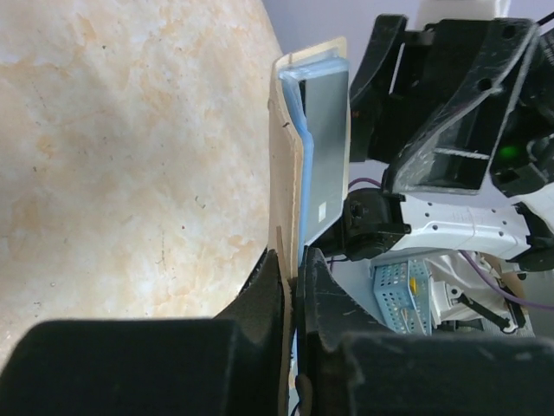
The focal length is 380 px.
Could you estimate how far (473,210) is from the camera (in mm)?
506

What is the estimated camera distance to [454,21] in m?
0.23

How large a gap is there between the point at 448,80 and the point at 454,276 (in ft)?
4.31

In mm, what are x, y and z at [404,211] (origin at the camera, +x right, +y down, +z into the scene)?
(166, 5, 479)

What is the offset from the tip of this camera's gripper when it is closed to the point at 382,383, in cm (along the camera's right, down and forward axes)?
(0.2, -0.2, -11.3)

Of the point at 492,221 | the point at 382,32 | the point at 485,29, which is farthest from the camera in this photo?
the point at 492,221

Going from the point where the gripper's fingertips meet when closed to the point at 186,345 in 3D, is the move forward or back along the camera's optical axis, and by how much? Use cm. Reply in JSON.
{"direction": "back", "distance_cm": 11.4}

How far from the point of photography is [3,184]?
0.22 metres

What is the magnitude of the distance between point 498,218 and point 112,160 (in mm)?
484

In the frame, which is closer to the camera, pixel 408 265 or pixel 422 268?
pixel 408 265

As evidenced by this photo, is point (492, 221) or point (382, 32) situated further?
point (492, 221)

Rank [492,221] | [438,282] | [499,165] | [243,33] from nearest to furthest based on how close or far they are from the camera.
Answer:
[499,165], [492,221], [243,33], [438,282]

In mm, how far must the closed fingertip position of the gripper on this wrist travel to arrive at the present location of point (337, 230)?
369

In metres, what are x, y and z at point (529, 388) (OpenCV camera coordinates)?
(0.021, 0.015, 0.030)

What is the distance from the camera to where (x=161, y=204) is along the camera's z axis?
0.33 meters

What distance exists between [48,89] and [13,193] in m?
0.08

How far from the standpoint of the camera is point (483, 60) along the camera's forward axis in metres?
0.20

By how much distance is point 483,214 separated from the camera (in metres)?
0.50

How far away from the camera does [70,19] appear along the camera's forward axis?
0.949 ft

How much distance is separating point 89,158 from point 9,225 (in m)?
0.07

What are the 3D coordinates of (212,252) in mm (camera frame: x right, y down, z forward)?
(-64, 45, 381)

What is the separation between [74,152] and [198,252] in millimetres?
141

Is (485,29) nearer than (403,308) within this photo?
Yes

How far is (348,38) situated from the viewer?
682mm

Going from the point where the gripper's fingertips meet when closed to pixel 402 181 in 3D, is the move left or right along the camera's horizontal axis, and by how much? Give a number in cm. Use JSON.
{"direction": "right", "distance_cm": 5.7}

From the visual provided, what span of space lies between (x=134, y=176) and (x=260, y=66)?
343 mm

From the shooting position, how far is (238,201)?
1.453 feet
